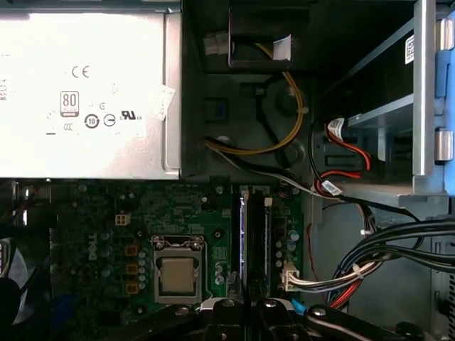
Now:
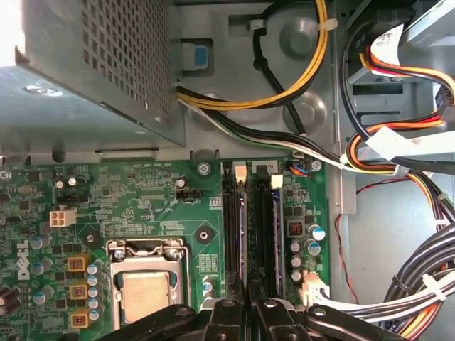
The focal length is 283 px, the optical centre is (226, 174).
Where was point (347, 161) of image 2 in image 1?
[314, 190]
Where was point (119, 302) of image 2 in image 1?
[159, 277]
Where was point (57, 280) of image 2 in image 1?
[115, 261]
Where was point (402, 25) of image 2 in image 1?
[343, 118]
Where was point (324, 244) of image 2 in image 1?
[298, 243]
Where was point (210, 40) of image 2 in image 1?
[227, 99]
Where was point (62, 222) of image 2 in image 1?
[123, 222]
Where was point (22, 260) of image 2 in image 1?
[92, 246]
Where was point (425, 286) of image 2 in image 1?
[353, 270]
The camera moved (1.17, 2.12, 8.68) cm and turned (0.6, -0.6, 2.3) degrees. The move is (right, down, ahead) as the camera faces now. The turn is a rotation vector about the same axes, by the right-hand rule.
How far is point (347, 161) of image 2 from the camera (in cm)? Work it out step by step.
Same point in image 1: (314, 190)
Lens distortion: small
Without the rotation = (314, 190) rotated by (-0.6, 0.6, -2.3) degrees = (318, 189)
Disparity in x = 318 - 347 = -29 px
Pixels from centre = 318 - 226 = 92 px
Depth = (focal length * move right - pixels from centre * move ahead) / disparity = (283 * 1.17 - 92 * 8.68) / (-29) = (331.11 - 798.56) / (-29) = -467.45 / (-29) = 16.1 cm
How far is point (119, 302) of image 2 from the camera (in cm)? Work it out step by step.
Same point in image 1: (159, 277)
Lens distortion: small
Without the rotation = (159, 277) rotated by (-0.6, 0.6, -2.3) degrees = (166, 283)
Disparity in x = 166 - 119 = 47 px
Pixels from centre = 166 - 226 = -60 px
Depth = (focal length * move right - pixels from centre * move ahead) / disparity = (283 * 1.17 - (-60) * 8.68) / 47 = (331.11 - (-520.8)) / 47 = 851.91 / 47 = 18.1 cm
